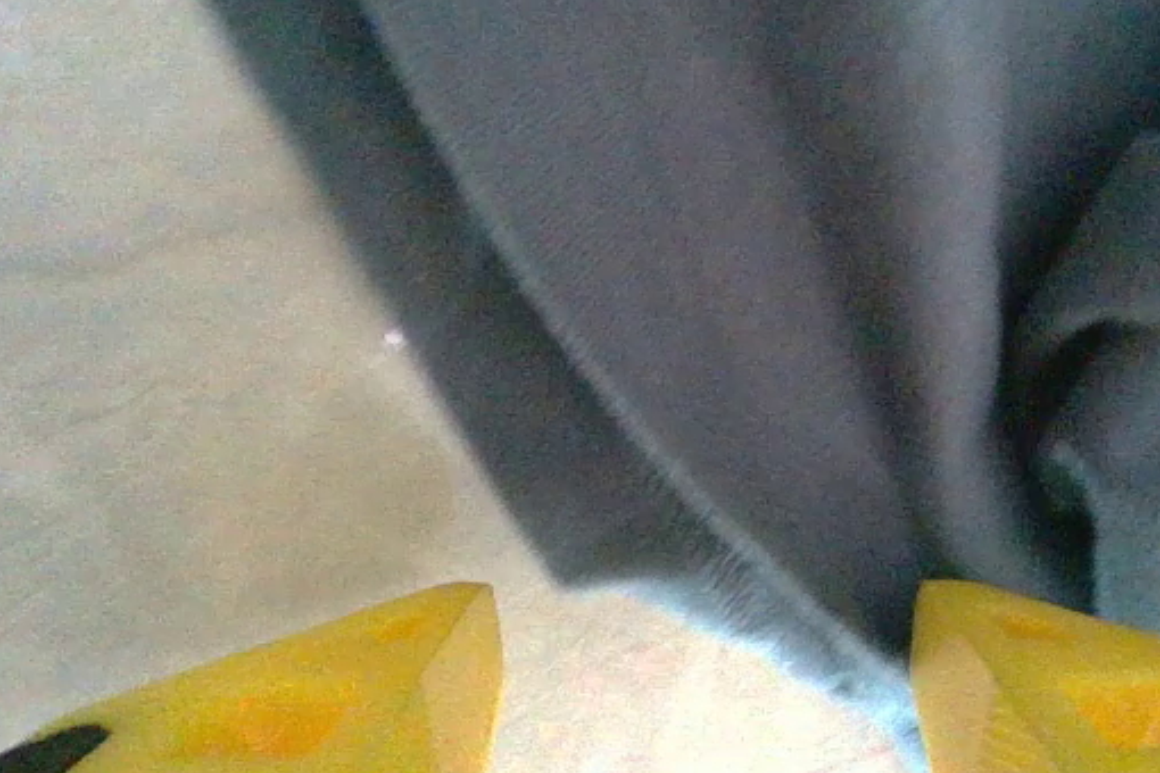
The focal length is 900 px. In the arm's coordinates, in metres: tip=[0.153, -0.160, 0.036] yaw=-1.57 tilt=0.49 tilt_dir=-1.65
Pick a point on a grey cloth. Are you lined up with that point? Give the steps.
Grey cloth: at (781, 44)
Spot straight below the gripper: (659, 561)
Error right in the image ≈ 0.013 m
Error up in the image ≈ 0.057 m
Image right, in the arm's axes = (cos(yaw), sin(yaw)) = (cos(-1.57), sin(-1.57)) = (0.001, -1.000)
Image up, in the arm's axes = (-sin(yaw), cos(yaw)) = (1.000, 0.001)
Move = error right * image right + error up * image up = 0.013 * (0.001, -1.000) + 0.057 * (1.000, 0.001) = (0.057, -0.013) m
New position = tip + move = (0.153, -0.160) + (0.057, -0.013) = (0.210, -0.173) m
Length of the move = sqrt(0.057^2 + (-0.013)^2) = 0.058 m
Lined up (within 0.02 m)? 0.058 >= 0.02, so no
